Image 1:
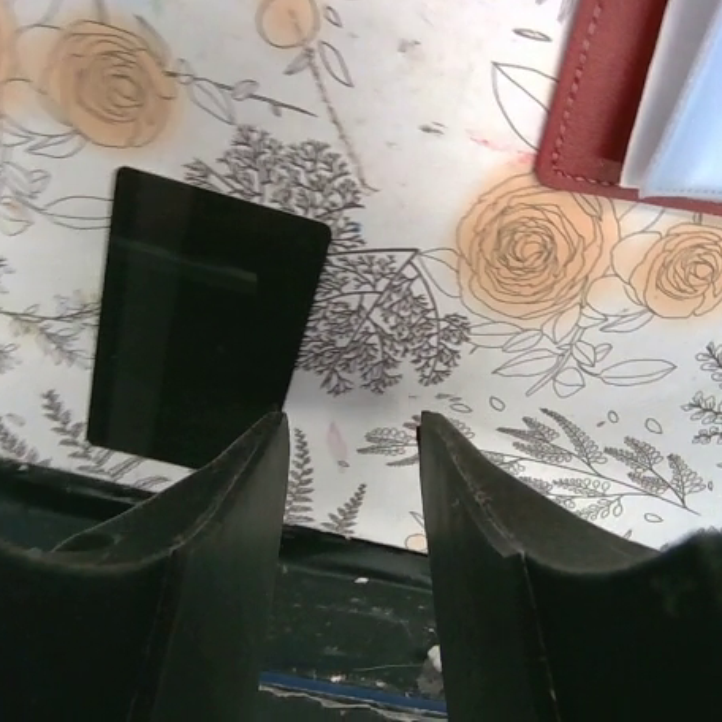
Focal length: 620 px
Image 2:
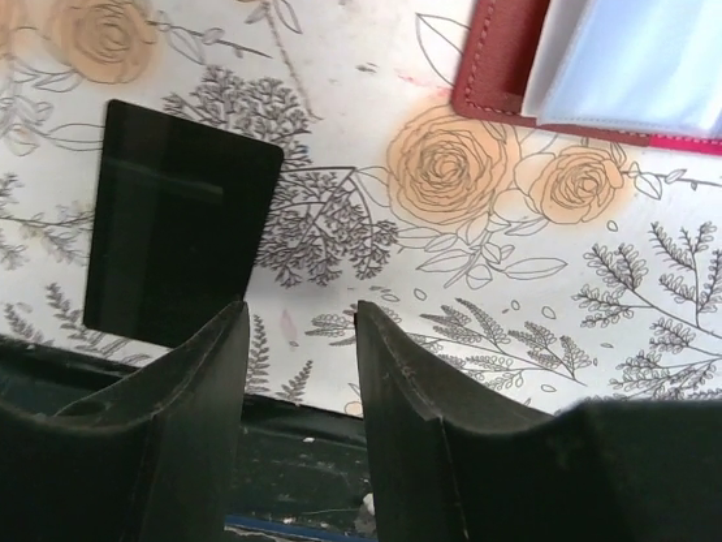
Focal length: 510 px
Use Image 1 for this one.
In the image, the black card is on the left.
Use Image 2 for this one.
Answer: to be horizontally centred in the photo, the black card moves right.
